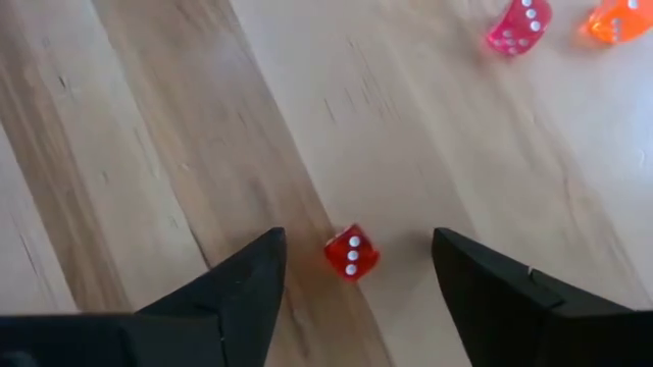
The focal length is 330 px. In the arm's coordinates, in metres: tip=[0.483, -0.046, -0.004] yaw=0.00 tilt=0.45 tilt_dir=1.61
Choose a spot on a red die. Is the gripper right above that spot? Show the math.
Red die: at (351, 253)
Spot straight below the gripper: (365, 239)
Offset right in the picture ~ -0.005 m
Offset up in the picture ~ -0.003 m
Picture right, in the arm's axes = (cos(yaw), sin(yaw)) = (cos(0.00), sin(0.00)) = (1.000, 0.000)
Picture up, in the arm's axes = (-sin(yaw), cos(yaw)) = (0.000, 1.000)
Move = offset right * picture right + offset up * picture up = -0.005 * (1.000, 0.000) + (-0.003) * (0.000, 1.000) = (-0.005, -0.003) m
Goal = tip + move = (0.483, -0.046) + (-0.005, -0.003) = (0.478, -0.049) m
Distance to move = sqrt((-0.005)**2 + (-0.003)**2) = 0.006 m
Lined up (within 0.02 m)? 0.006 < 0.02, so yes
